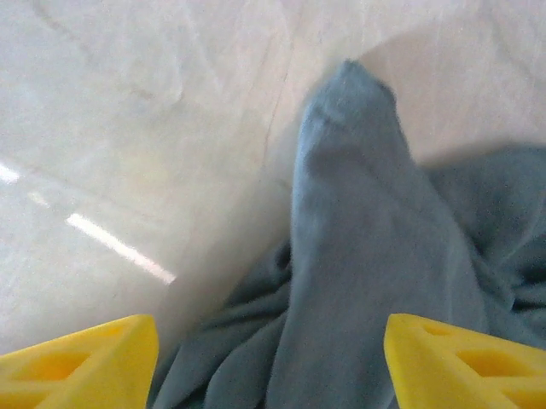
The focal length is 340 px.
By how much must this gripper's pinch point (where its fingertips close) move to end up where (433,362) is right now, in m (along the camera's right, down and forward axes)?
(0.033, -0.003, -0.025)

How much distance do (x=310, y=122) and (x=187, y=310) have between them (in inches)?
4.43

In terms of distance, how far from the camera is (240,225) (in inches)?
6.37

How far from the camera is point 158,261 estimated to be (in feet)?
0.522

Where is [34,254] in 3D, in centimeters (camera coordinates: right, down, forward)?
(-10.2, 2.1, 14.4)

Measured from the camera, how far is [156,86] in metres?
0.130

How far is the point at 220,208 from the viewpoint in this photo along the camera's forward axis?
15.6cm

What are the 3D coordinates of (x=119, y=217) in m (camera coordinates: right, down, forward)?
(-0.065, 0.005, 0.146)

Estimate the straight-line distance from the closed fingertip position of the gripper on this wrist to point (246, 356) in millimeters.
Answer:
53

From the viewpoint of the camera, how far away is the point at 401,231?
0.143 m

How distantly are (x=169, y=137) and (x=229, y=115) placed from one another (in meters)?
0.026

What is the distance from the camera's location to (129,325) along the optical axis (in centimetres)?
8.1

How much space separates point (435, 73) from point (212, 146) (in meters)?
0.110

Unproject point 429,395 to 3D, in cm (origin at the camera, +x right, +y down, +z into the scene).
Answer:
(3.4, 4.0, 7.0)

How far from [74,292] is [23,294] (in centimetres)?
2.1

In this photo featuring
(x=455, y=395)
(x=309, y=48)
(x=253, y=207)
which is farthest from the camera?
(x=253, y=207)

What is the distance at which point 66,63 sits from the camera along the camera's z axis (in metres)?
0.120

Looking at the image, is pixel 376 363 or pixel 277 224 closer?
pixel 376 363

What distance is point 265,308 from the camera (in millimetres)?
154

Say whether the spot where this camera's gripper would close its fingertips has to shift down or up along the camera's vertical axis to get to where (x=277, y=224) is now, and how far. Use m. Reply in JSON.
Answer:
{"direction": "up", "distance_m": 0.026}

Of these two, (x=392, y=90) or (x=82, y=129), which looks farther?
(x=392, y=90)

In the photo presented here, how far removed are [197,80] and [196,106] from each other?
0.40 inches

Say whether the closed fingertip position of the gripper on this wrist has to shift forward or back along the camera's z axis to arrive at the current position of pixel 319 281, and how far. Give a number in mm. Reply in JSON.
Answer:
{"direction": "forward", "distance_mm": 35}

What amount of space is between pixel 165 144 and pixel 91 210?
0.043 metres

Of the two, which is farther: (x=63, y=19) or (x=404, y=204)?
(x=404, y=204)

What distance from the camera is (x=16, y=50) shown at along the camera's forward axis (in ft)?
0.377

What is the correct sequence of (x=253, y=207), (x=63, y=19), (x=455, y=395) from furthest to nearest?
1. (x=253, y=207)
2. (x=63, y=19)
3. (x=455, y=395)
